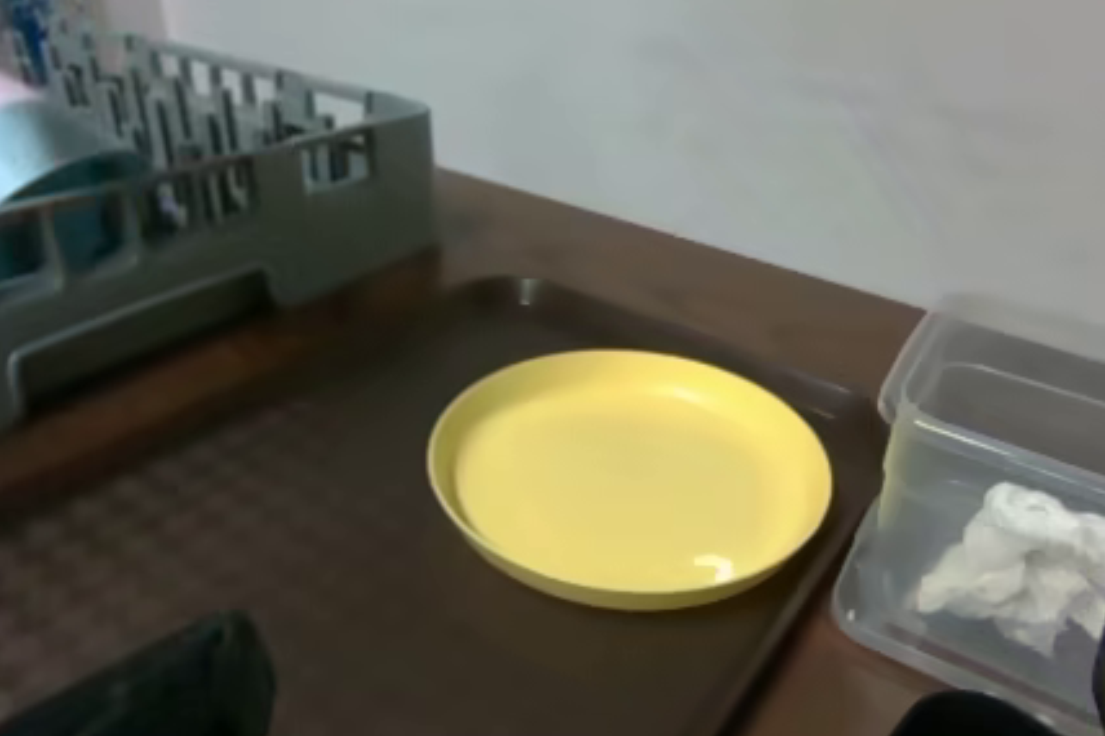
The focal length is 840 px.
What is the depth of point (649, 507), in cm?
38.2
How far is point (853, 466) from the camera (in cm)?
42.3
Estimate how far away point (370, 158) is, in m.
0.560
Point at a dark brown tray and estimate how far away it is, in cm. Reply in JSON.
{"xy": [499, 708], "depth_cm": 28.5}
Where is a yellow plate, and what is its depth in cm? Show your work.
Pixel: (631, 476)
Edge pixels: (432, 480), (830, 480)
Size in the image = 830 − 432 = 398 px
Real size ≈ 18.1 cm
Depth = focal length × real size ÷ size in the image = 840 × 18.1 ÷ 398 = 38.2 cm
